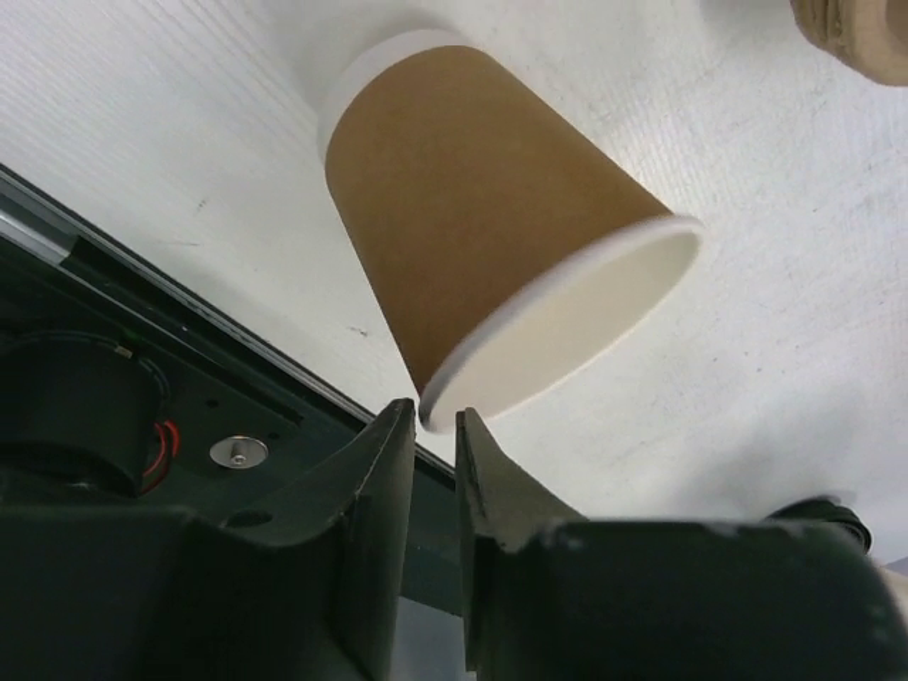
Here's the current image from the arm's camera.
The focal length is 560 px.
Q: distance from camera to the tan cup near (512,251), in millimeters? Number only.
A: 116
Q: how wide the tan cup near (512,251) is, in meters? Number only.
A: 0.068
